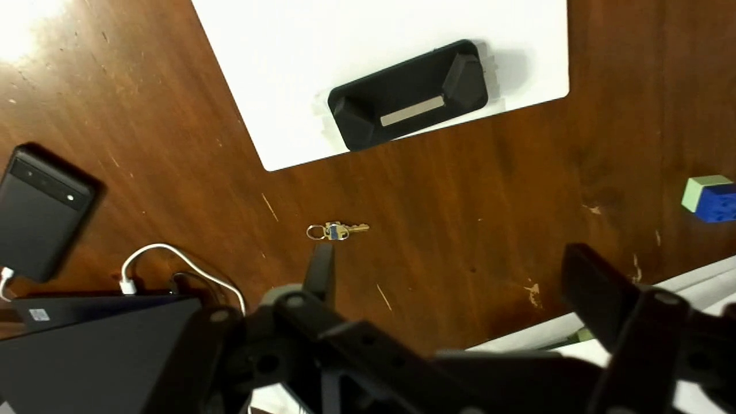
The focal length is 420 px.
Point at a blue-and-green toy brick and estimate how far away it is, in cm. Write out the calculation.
Position in the image: (709, 197)
Edges: (708, 176), (708, 222)
Span in the image = 222 - 176 = 46 px
Actual span ~ 4.9 cm
Distance = focal length * actual span / span in the image = 420 * 4.9 / 46 = 44.7 cm
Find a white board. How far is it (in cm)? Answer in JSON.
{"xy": [295, 46], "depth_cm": 36.9}
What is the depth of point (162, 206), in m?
0.454
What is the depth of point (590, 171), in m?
0.435
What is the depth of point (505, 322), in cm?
54.2
